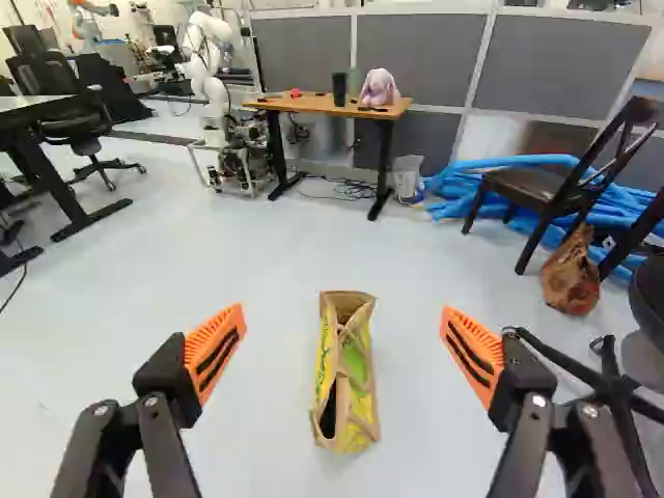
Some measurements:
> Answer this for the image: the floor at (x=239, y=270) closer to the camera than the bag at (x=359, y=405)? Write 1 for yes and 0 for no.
0
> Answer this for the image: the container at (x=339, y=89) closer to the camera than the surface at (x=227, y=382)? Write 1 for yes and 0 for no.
0
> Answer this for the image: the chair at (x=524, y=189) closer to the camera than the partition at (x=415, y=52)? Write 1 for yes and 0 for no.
1
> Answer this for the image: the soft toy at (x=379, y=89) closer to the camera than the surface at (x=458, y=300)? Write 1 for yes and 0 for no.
0
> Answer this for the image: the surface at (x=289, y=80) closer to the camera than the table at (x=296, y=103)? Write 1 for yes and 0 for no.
0
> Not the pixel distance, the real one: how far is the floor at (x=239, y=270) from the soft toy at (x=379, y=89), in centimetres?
~131.5 cm
